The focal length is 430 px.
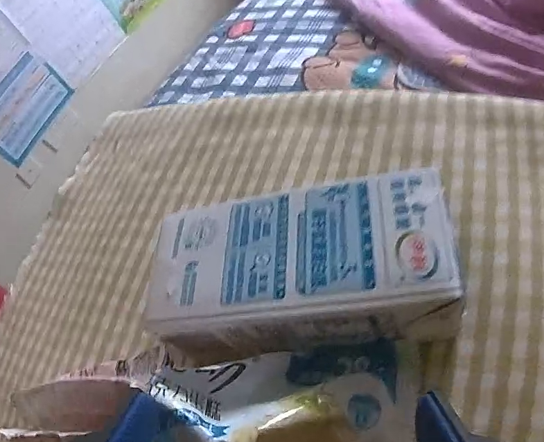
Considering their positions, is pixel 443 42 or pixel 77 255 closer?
pixel 77 255

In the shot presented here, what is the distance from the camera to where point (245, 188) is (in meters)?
0.23

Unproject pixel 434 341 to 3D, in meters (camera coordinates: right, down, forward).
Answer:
(0.060, 0.043, 0.144)

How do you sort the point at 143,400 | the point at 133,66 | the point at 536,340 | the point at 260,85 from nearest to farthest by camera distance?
1. the point at 143,400
2. the point at 536,340
3. the point at 260,85
4. the point at 133,66

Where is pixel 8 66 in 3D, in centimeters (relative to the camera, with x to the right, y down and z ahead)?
(-98.2, -62.3, 131.9)

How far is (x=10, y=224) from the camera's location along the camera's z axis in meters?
1.44

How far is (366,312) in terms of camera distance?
0.13m

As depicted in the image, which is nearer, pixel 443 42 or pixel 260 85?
pixel 443 42

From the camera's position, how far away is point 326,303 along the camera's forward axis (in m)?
0.13

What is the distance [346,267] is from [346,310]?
14 mm

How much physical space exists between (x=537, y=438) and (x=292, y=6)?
1.16 meters

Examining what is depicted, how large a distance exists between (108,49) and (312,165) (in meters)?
1.81

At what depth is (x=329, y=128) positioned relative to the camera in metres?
0.23

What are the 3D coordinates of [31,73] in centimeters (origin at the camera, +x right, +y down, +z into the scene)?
(-92.4, -61.1, 140.7)

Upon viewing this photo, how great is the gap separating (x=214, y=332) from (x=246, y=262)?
27 millimetres

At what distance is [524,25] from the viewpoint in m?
0.64

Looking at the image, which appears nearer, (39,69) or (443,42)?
(443,42)

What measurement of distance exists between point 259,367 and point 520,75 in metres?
0.68

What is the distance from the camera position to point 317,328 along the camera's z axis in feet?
0.44

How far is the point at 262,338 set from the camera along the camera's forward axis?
142mm

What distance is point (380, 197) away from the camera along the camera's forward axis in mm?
145

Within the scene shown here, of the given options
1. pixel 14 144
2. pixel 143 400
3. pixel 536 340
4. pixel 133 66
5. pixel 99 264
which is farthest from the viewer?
pixel 133 66

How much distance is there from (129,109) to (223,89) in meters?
1.12
